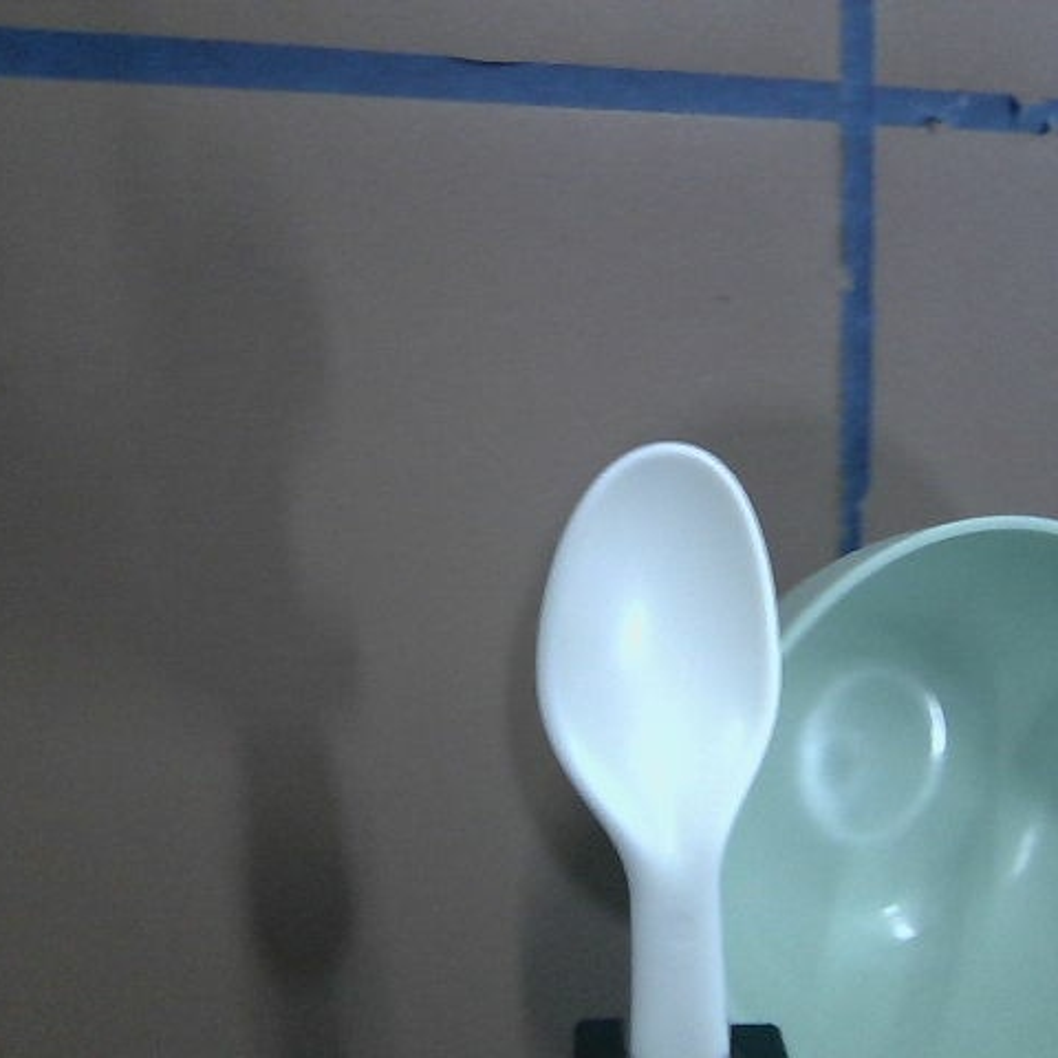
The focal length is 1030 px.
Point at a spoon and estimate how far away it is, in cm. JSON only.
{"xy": [657, 633], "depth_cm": 17.6}
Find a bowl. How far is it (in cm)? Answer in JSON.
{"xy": [975, 847], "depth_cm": 27.3}
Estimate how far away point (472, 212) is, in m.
0.234
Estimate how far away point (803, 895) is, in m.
0.257
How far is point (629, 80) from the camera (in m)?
0.243
